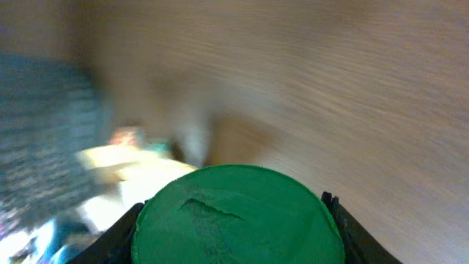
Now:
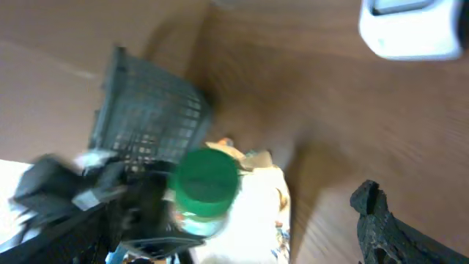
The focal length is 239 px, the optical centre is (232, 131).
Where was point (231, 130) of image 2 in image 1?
[135, 114]
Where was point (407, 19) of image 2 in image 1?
out of view
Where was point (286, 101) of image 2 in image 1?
[184, 66]
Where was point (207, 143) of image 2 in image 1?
[115, 135]
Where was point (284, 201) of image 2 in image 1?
hidden
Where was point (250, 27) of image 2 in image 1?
out of view
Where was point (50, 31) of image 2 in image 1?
out of view
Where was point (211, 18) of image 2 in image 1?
out of view
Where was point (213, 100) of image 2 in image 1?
[106, 80]
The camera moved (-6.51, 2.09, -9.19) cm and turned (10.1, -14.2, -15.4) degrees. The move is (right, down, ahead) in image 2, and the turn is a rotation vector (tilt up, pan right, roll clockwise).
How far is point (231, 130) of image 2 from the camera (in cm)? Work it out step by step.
In image 1: (135, 114)
Lens distortion: small
With the camera's turn undone = (135, 114) rotated by (-10.1, 14.2, 15.4) degrees = (200, 140)
Shift in x = 200 − 231 = -31 px
Pixels from centre = 200 − 232 = -32 px
Depth = (focal length × move right − pixels from centre × move ahead) ÷ shift = (239 × (-6.51) − (-32) × (-9.19)) ÷ (-31) = (-1555.89 − 294.08) ÷ (-31) = -1849.97 ÷ (-31) = 59.7 cm
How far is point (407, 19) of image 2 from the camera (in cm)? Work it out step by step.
In image 1: out of view, so can't triangulate
Estimated depth ≈ 24.0 cm
